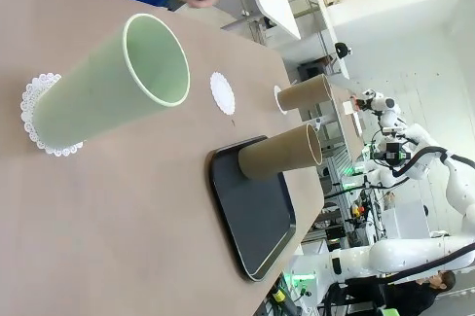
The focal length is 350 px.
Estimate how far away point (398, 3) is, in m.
3.800
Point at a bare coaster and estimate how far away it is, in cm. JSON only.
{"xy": [223, 92], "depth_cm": 71.8}
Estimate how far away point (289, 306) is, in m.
1.045
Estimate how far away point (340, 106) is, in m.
2.497
